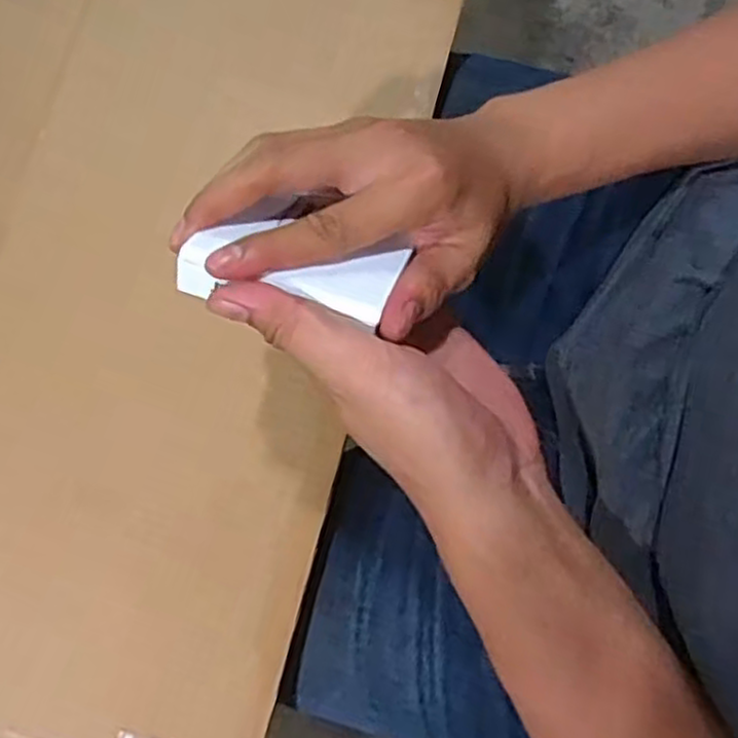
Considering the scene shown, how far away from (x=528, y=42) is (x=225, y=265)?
3.724 feet

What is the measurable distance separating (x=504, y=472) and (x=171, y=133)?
0.368m

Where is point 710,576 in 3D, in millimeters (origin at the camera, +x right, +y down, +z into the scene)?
(132, 74, 319)

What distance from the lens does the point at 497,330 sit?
440 mm

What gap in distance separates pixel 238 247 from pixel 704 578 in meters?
0.224

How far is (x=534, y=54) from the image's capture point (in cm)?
123.4

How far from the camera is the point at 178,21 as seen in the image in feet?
1.696

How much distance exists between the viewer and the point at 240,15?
1.697ft

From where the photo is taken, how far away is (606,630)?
0.310m

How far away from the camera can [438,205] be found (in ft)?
0.973

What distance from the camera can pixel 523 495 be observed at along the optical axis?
0.302 m

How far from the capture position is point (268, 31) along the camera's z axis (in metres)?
0.517

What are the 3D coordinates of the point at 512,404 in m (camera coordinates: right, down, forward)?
(0.060, 0.010, 0.325)

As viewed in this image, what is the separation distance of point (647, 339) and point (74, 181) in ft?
1.290

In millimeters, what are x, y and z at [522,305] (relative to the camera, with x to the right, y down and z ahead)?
(89, -41, 436)

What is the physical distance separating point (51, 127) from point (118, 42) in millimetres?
82

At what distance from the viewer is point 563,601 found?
0.993 feet
